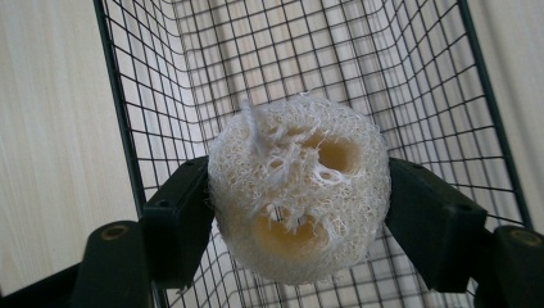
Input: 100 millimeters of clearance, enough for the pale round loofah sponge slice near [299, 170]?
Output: yes
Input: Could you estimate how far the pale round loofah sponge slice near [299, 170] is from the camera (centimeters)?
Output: 7.2
